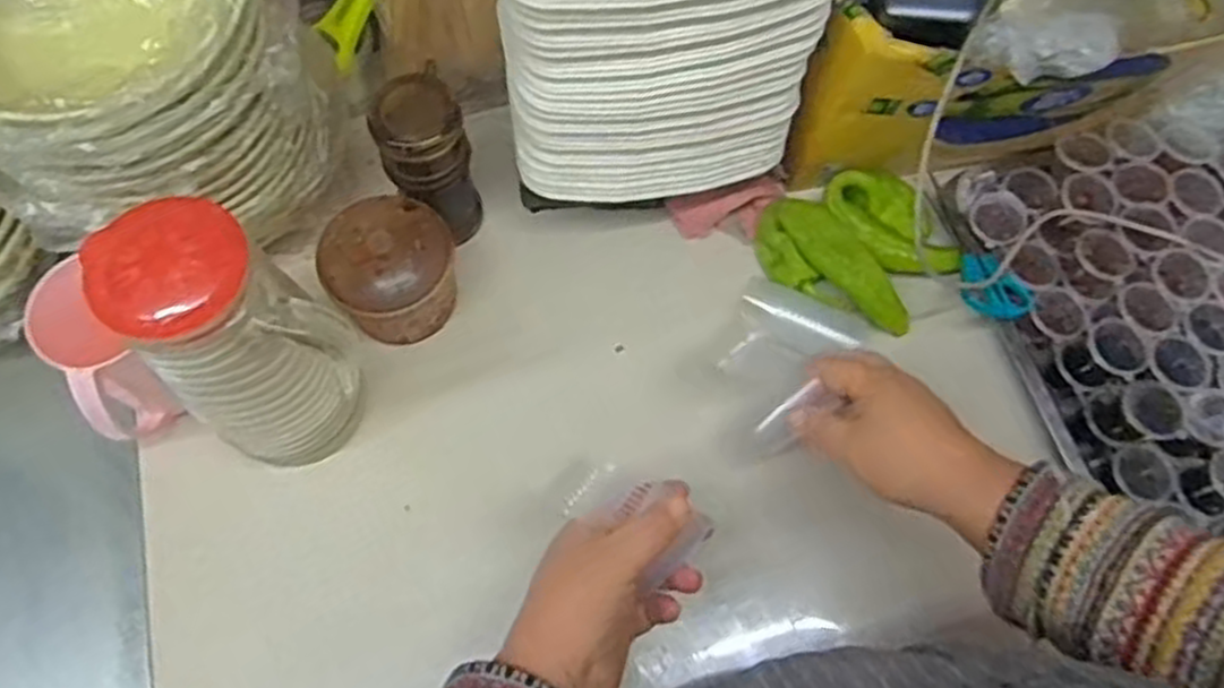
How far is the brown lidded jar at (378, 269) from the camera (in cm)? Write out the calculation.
Endpoints: (390, 193), (390, 345)
Real size ≈ 10.6 cm
Size in pixels = 345 - 193 = 152 px
Focal length ≈ 880 px
Depth = focal length · real size / size in pixels = 880 · 10.6 / 152 = 61.4 cm
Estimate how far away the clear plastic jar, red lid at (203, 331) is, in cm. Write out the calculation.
Endpoints: (109, 223), (344, 445)
Real size ≈ 18.6 cm
Size in pixels = √((344 - 109)² + (445 - 223)²) = 323 px
Depth = focal length · real size / size in pixels = 880 · 18.6 / 323 = 50.7 cm
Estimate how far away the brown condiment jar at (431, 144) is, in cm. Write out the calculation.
Endpoints: (398, 76), (459, 245)
Real size ≈ 12.6 cm
Size in pixels = √((459 - 398)² + (245 - 76)²) = 180 px
Depth = focal length · real size / size in pixels = 880 · 12.6 / 180 = 61.6 cm
